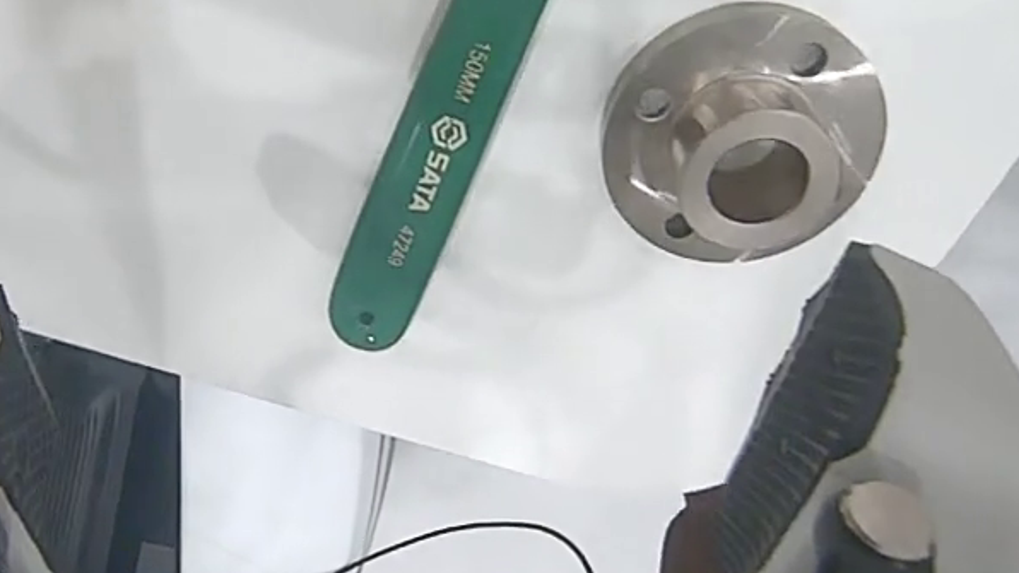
The width across the round metal flange at pixel (746, 124) works out to 5.7 cm.
The depth of the round metal flange at pixel (746, 124) is 15.0 cm.
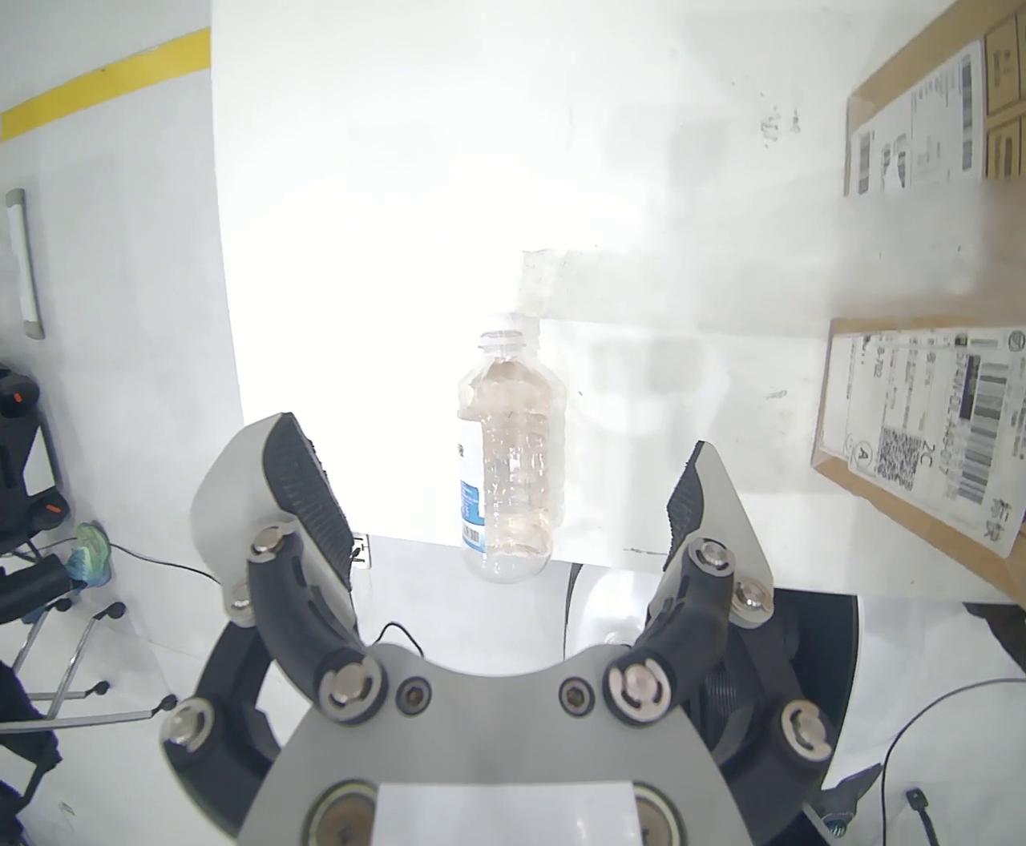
The width across the bottle works out to 6.2 cm.
The depth of the bottle is 24.4 cm.
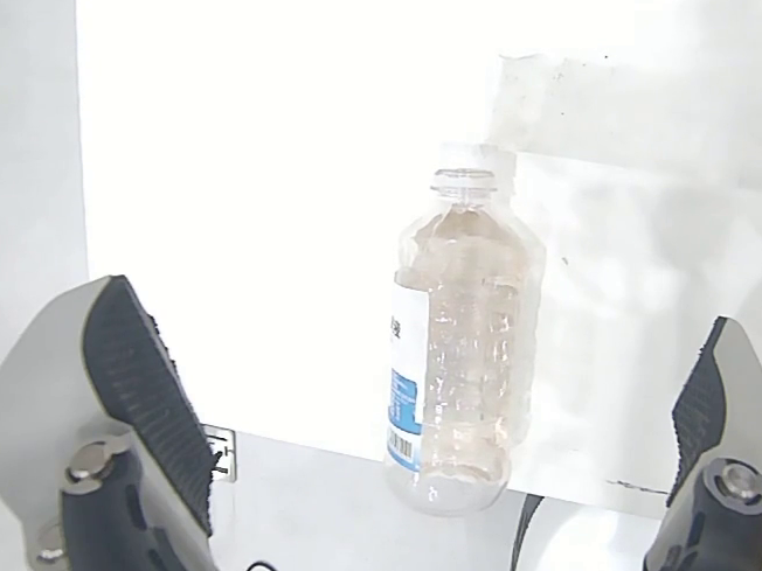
The depth of the bottle is 22.6 cm.
